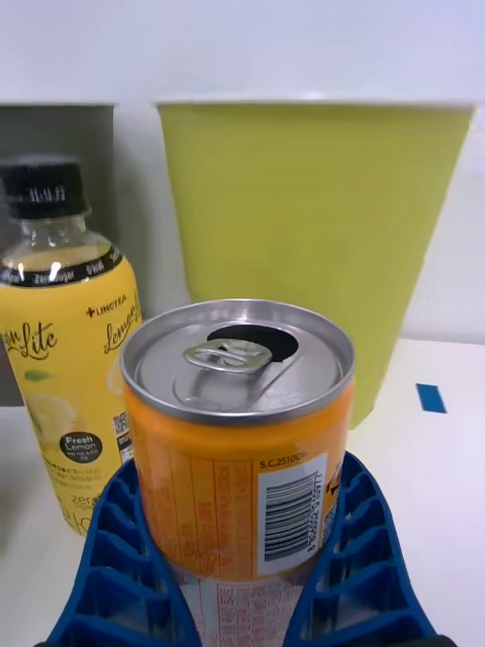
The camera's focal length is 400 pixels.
farther object (point (x=366, y=232) | point (x=106, y=319)) ... Point (x=366, y=232)
measured distance point (x=387, y=359) to point (x=465, y=20) ... 10 in
depth of point (x=465, y=20) ... 12 in
closer to camera (point (x=387, y=359) vs point (x=39, y=329)) ... Point (x=39, y=329)
greater camera distance (point (x=358, y=441), point (x=95, y=267)) ... Point (x=358, y=441)
direct distance point (x=106, y=319)–point (x=95, y=267) ... 1 in
